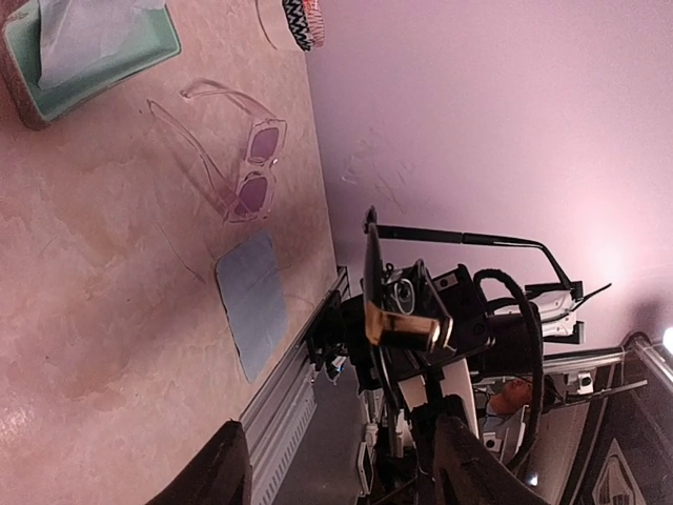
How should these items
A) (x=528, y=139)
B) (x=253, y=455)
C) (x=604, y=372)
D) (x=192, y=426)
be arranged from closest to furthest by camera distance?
1. (x=192, y=426)
2. (x=253, y=455)
3. (x=528, y=139)
4. (x=604, y=372)

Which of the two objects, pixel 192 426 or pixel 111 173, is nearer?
pixel 111 173

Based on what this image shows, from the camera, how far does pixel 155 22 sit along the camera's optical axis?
237 millimetres

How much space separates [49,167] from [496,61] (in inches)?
30.43

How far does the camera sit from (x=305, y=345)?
547 mm

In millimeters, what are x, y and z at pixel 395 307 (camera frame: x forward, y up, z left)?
(195, -29, -31)

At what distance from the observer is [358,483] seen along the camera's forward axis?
2.531 feet

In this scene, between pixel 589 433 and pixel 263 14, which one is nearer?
pixel 263 14

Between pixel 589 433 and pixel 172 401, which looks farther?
pixel 589 433

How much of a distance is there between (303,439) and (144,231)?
38.5 cm

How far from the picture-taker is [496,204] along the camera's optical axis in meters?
0.726

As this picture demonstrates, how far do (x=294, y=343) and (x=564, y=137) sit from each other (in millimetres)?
666

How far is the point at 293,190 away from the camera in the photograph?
1.818ft

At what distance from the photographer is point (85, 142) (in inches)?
7.41

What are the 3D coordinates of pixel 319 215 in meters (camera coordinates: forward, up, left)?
(0.680, 0.070, 0.034)

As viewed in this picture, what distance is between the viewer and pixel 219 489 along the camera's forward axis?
0.070m

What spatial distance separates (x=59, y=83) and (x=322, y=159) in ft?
2.113

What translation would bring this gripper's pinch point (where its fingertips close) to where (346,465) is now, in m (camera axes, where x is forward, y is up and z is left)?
(0.601, -0.396, -0.017)

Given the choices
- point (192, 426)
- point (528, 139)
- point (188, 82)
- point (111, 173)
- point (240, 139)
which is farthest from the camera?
point (528, 139)

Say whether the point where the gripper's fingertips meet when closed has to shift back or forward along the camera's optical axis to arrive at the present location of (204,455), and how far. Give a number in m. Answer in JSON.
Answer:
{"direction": "back", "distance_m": 0.021}

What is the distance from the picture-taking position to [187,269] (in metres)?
0.290

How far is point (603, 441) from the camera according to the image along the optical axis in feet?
9.975

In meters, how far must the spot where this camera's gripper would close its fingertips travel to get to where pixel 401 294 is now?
0.116

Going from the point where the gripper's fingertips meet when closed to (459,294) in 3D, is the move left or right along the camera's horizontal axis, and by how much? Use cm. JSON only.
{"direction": "right", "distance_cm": 8.2}

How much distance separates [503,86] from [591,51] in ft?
0.785

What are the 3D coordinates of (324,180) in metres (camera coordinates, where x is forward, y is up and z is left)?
(0.792, 0.157, 0.029)

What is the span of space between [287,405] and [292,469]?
0.091 metres
